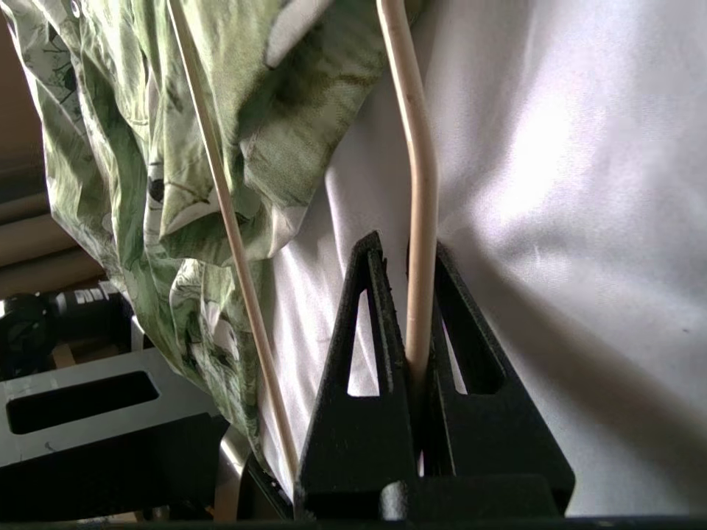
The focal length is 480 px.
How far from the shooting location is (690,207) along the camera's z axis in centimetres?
6.8

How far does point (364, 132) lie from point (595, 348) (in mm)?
73

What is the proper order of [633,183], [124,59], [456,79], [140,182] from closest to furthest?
[633,183], [456,79], [124,59], [140,182]

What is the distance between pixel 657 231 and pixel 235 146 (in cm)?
11.4

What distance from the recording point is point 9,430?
46.4 centimetres

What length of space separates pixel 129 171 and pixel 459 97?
35.0 centimetres

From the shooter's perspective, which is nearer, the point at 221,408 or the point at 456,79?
the point at 456,79

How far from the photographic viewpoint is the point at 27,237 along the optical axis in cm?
136.7

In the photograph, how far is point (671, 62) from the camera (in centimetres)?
6.4

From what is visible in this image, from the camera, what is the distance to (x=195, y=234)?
18.6 cm

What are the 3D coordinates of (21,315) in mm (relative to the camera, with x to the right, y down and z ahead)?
(-525, 80, 751)

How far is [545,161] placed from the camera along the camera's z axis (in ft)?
0.277

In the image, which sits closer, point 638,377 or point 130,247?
point 638,377

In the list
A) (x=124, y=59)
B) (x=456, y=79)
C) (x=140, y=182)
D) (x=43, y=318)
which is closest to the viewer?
(x=456, y=79)

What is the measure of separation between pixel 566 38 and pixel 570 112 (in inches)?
0.45

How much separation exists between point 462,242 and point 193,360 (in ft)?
1.303

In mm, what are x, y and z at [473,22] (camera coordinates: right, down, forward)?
(22, -45, 87)

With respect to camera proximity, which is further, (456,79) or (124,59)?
(124,59)

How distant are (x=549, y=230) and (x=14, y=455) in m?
0.527

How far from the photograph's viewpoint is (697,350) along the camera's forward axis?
73 mm

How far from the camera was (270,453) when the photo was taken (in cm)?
31.6

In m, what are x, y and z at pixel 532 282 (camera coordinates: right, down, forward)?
(0.036, 0.004, 0.095)

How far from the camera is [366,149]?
0.402 ft
